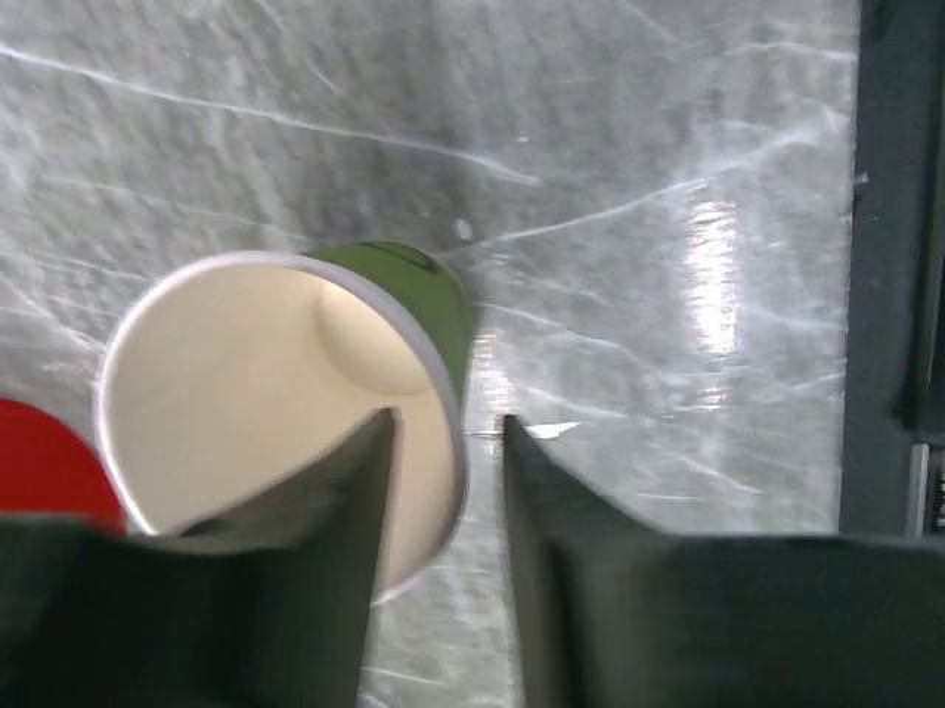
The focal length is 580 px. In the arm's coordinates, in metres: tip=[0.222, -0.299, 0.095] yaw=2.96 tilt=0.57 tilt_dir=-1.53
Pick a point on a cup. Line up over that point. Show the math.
Cup: at (247, 362)
Spot straight below the gripper: (487, 335)
Gap right in the picture: about -0.066 m
Gap up in the picture: about 0.006 m, after correcting for the viewing angle (in raw pixels, the point is below the landing spot)
Picture right, in the arm's axes = (cos(yaw), sin(yaw)) = (cos(2.96), sin(2.96)) = (-0.984, 0.181)
Picture up, in the arm's axes = (-sin(yaw), cos(yaw)) = (-0.181, -0.984)
Move = gap right * picture right + gap up * picture up = -0.066 * (-0.984, 0.181) + 0.006 * (-0.181, -0.984) = (0.064, -0.018) m
Target = tip + move = (0.222, -0.299) + (0.064, -0.018) = (0.286, -0.317) m
Length of the move = sqrt(0.064^2 + (-0.018)^2) = 0.066 m
Lined up to begin with (within 0.02 m)? 0.066 >= 0.02, so no
